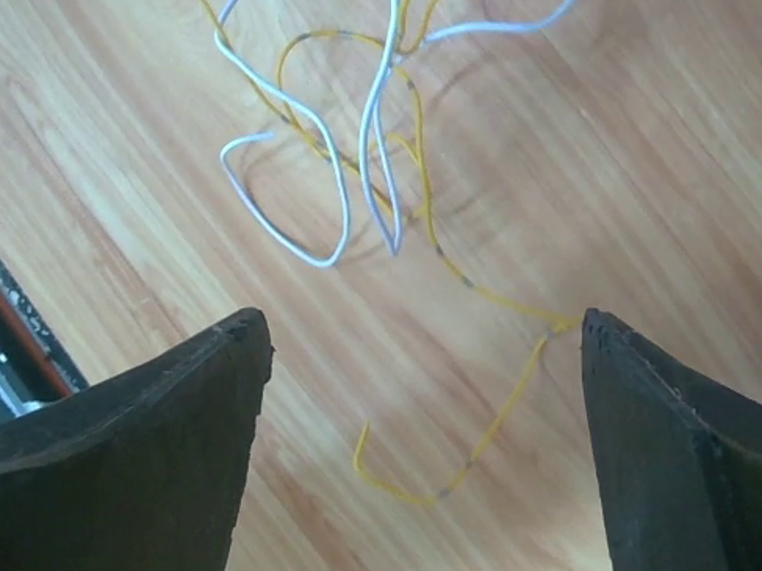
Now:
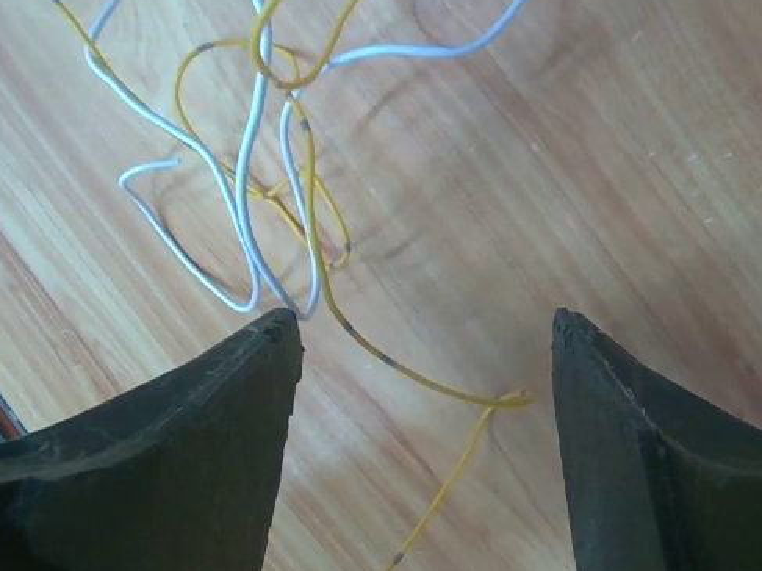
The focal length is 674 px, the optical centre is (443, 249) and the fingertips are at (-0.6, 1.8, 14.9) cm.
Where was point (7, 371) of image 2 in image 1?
[83, 341]
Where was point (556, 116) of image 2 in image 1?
[601, 87]
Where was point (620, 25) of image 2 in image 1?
[654, 11]
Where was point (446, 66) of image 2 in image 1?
[509, 49]
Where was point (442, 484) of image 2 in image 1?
[496, 414]
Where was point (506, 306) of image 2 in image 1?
[558, 251]
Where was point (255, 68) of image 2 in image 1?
[344, 55]
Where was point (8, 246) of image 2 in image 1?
[97, 224]
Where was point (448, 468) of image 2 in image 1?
[502, 399]
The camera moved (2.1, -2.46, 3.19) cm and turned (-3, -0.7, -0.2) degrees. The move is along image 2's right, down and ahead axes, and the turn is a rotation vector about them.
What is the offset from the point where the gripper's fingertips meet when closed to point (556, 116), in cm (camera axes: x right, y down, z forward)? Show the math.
Match in image 1: (601, 87)
Lens distortion: small
With the camera's turn undone = (601, 87) rotated by (3, 0.7, 0.2) degrees = (613, 49)
Disparity in y = 49 - 116 = -67 px
Pixels from centre = 49 - 249 = -200 px
Depth = (focal length · move down - pixels from centre · move ahead) / disparity = (674 · (-2.46) - (-200) · 3.19) / (-67) = (-1658.04 - (-638)) / (-67) = -1020.04 / (-67) = 15.2 cm
Right of the camera = (x - centre x) · depth / focal length = (556 - 443) · 15.2 / 674 = 2.5 cm
Down from the camera = (y - centre y) · depth / focal length = (116 - 249) · 15.2 / 674 = -3.0 cm
From the fingertips = (right, down, depth) - fingertips = (2.5, -3.0, 15.2) - (-0.6, 1.8, 14.9) = (3.1, -4.8, 0.3) cm
Would closing now pinch that exact spot? no
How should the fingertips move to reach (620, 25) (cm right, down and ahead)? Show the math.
Match in image 1: (654, 11)
Lens distortion: small
With the camera's turn undone = (654, 11) rotated by (3, 0.7, 0.2) degrees = (668, -30)
Disparity in y = -30 - 25 = -55 px
Pixels from centre = -30 - 249 = -279 px
Depth = (focal length · move down - pixels from centre · move ahead) / disparity = (674 · (-2.46) - (-279) · 3.19) / (-55) = (-1658.04 - (-890.01)) / (-55) = -768.03 / (-55) = 14.0 cm
Right of the camera = (x - centre x) · depth / focal length = (620 - 443) · 14.0 / 674 = 3.7 cm
Down from the camera = (y - centre y) · depth / focal length = (25 - 249) · 14.0 / 674 = -4.7 cm
From the fingertips = (right, down, depth) - fingertips = (3.7, -4.7, 14.0) - (-0.6, 1.8, 14.9) = (4.3, -6.5, -0.9) cm
Would closing now pinch that exact spot? no
